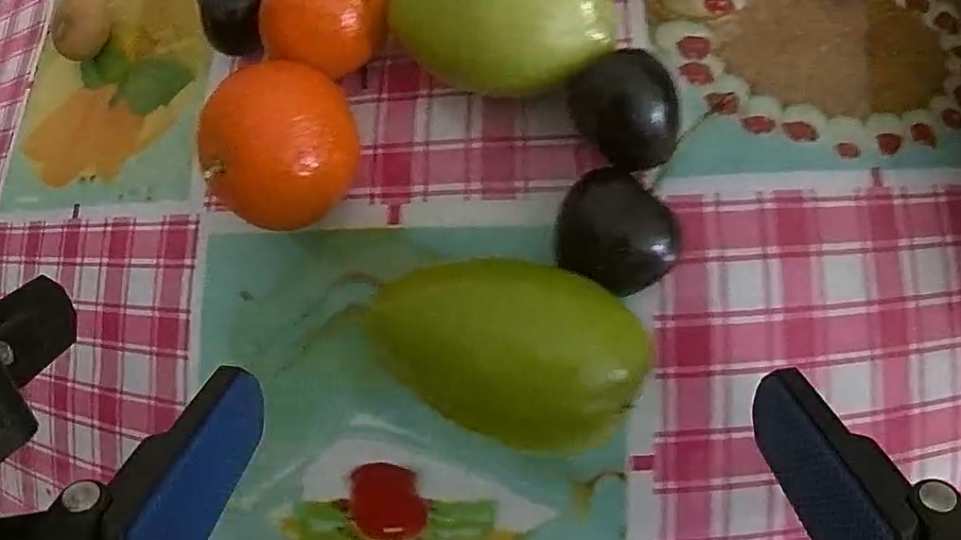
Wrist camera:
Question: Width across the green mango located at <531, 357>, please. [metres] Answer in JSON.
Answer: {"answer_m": 0.034}

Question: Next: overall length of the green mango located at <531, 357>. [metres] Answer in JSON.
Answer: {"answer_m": 0.054}

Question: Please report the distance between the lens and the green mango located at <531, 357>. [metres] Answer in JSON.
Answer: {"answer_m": 0.100}

